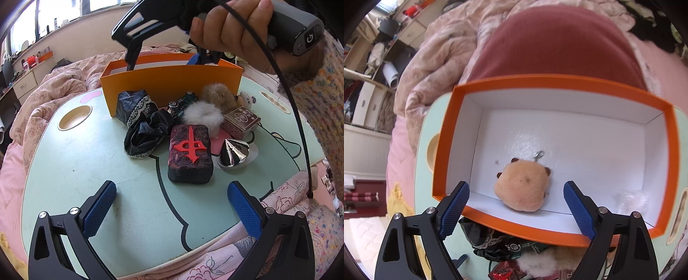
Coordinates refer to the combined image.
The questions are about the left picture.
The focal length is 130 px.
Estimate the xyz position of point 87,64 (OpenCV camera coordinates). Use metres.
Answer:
(-0.541, -0.520, 0.610)

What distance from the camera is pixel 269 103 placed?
24.7 cm

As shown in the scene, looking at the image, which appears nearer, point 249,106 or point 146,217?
point 146,217

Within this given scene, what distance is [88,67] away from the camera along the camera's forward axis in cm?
61.1

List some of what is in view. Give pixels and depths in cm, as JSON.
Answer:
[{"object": "pale green lap table", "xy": [86, 172], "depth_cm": 12.3}]

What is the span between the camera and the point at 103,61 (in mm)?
656

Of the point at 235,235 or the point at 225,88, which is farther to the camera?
the point at 225,88

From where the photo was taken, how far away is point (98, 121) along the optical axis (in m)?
0.185

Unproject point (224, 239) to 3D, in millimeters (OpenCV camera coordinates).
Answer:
(42, 75, 78)

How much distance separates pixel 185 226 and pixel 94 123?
0.617 ft

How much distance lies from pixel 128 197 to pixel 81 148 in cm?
9.8

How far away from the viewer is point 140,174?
4.92 inches

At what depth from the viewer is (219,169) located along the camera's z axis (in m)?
0.129

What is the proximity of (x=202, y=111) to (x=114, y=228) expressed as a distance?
15.0 cm

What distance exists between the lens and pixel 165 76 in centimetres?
16.3

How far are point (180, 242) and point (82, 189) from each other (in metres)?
0.106

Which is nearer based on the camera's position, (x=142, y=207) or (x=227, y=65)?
(x=142, y=207)

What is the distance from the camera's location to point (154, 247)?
7.9cm
